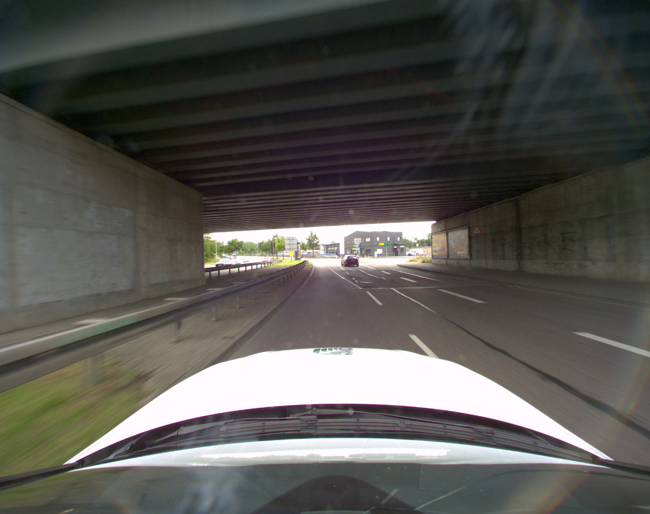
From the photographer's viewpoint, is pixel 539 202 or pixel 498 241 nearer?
pixel 539 202

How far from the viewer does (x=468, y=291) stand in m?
9.93

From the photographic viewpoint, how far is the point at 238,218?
22167mm

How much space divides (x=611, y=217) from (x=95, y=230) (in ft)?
61.7

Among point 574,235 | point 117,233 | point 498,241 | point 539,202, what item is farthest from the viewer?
point 498,241

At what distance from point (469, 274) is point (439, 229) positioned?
39.8 ft

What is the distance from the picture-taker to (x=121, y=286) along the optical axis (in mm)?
7501

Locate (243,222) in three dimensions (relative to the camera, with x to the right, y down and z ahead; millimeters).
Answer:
(-8925, -3302, 25084)

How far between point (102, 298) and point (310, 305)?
19.4 ft

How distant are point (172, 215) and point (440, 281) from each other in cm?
1349

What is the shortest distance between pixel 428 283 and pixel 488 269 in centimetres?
790

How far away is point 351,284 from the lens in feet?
43.1

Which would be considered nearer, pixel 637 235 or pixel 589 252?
pixel 637 235

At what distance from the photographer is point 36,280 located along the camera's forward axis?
17.5ft

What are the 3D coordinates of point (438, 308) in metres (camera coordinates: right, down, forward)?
(3.12, 1.49, 6.99)

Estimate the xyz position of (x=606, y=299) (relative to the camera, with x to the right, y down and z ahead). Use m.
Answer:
(8.60, 1.34, 7.55)

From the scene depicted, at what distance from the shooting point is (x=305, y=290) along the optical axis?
11228 mm

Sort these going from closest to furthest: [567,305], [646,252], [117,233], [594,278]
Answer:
[567,305] → [117,233] → [646,252] → [594,278]

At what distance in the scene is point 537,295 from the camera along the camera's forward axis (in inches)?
340

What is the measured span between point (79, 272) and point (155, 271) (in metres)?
2.73

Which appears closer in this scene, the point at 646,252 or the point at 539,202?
the point at 646,252

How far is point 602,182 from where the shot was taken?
10.6m

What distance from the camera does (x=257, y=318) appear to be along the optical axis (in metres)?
5.62
